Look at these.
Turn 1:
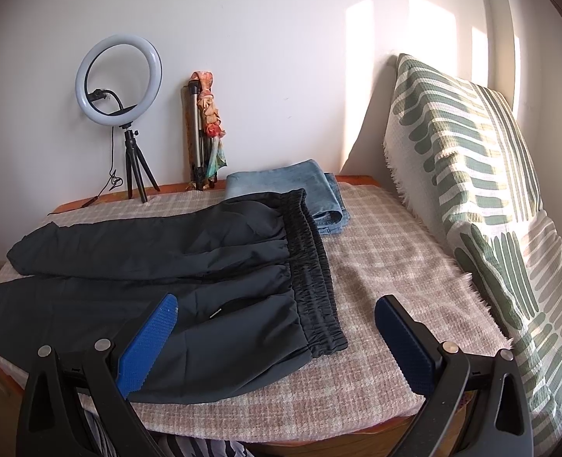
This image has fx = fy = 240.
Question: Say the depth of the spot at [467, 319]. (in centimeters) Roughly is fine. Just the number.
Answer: 27

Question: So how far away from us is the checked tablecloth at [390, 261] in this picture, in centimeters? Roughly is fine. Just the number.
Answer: 39

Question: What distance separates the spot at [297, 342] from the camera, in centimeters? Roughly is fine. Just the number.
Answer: 25

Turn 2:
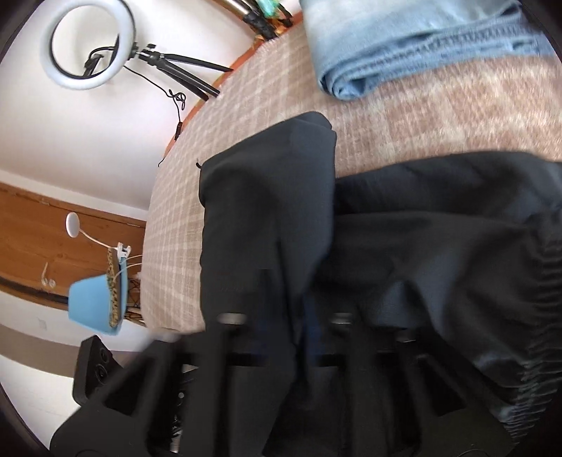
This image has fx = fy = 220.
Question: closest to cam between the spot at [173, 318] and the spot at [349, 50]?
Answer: spot at [349, 50]

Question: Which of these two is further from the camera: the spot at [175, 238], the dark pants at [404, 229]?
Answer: spot at [175, 238]

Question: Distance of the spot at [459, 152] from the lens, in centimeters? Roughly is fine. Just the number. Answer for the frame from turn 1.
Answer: 41

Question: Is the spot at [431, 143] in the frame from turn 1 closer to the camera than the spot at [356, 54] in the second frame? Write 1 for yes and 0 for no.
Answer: 0

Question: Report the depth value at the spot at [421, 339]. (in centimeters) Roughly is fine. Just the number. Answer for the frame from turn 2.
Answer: 6

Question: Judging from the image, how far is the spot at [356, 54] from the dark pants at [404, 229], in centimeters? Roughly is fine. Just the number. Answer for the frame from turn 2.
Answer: 12

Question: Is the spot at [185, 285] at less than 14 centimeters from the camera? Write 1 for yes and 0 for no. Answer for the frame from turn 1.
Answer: 0

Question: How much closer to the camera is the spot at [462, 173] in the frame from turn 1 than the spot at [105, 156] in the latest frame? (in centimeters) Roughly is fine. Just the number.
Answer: 33

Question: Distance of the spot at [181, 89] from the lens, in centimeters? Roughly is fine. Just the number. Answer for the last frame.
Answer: 45

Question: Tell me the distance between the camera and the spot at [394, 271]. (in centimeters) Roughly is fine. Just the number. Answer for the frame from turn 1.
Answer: 36

